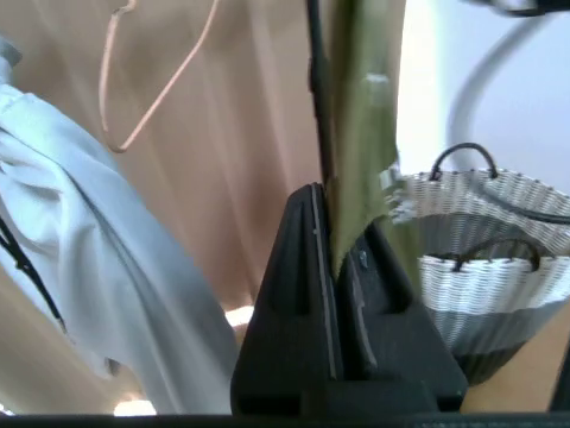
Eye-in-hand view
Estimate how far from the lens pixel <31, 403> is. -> About 33.5 inches.
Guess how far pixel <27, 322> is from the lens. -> Somewhere near 29.4 inches.
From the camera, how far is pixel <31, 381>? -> Pixel <31, 381> sits about 32.2 inches away.
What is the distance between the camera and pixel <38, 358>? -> Roughly 31.4 inches.
